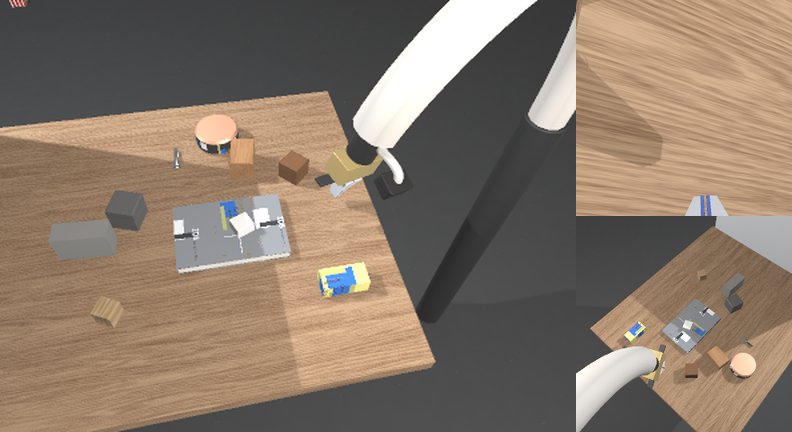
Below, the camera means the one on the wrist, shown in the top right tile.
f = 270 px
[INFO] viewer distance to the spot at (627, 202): 0.138 meters.
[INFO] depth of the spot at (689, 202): 0.147 meters.
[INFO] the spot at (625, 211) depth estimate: 0.140 meters.
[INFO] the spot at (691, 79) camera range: 0.120 meters.
